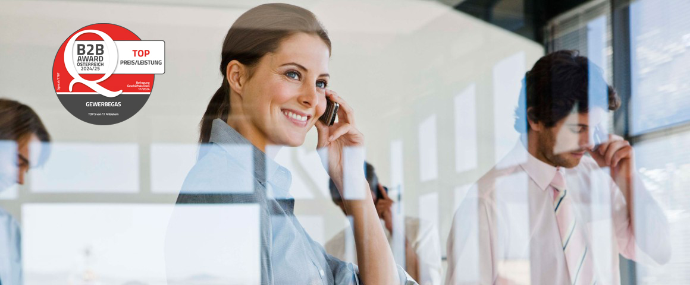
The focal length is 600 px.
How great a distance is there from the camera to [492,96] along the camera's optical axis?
1634 mm

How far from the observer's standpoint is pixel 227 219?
137 centimetres

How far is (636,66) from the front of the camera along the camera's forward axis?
175cm

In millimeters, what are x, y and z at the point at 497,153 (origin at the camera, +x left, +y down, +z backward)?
(-414, 30, -1635)

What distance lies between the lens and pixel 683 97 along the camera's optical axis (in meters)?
1.73

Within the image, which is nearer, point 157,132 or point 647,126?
point 157,132

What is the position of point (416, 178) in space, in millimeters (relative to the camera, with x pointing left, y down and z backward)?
(-180, 91, -1528)

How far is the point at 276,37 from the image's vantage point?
1.46 m

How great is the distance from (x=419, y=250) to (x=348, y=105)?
413 millimetres

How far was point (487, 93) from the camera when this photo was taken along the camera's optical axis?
163cm

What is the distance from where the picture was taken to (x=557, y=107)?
1.70 metres

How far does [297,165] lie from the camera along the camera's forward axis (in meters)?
1.47

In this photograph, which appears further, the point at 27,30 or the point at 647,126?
the point at 647,126

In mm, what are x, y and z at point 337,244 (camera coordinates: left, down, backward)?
(18, 248, -1469)

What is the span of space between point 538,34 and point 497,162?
0.38 metres

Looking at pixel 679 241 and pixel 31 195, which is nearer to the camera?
pixel 31 195

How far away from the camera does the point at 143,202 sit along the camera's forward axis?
4.58 feet

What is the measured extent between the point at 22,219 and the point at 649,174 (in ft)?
5.40

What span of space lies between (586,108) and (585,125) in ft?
0.16

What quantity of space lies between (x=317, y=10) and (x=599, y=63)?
32.8 inches

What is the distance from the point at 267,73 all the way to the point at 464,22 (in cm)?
58
